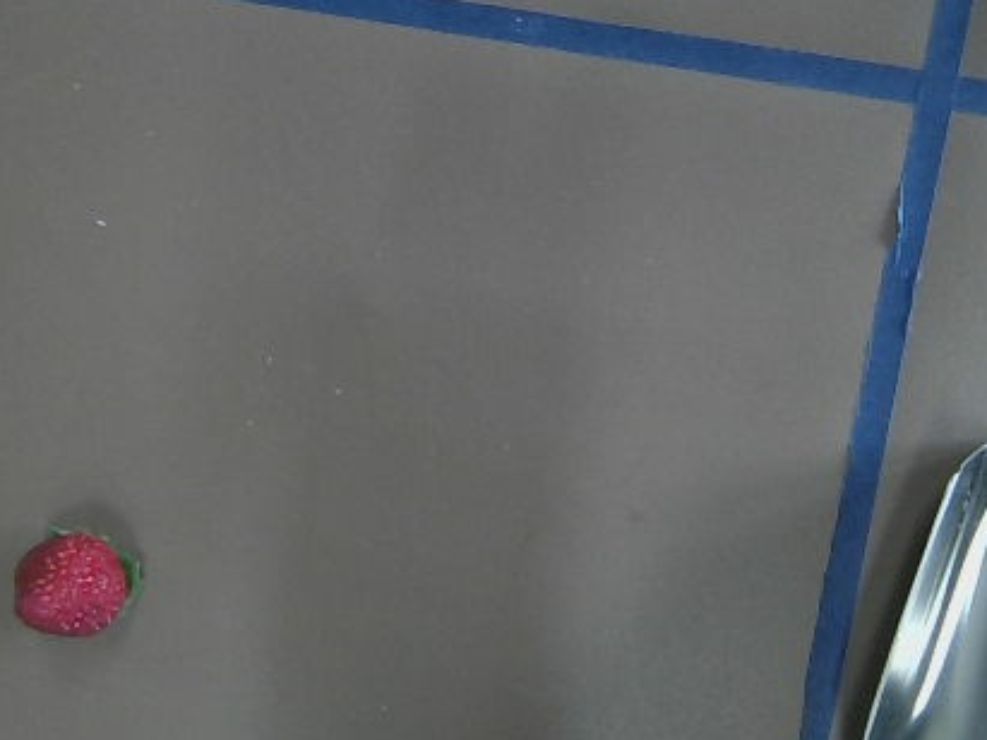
> How wide does the strawberry measure, in centimetres?
3.1
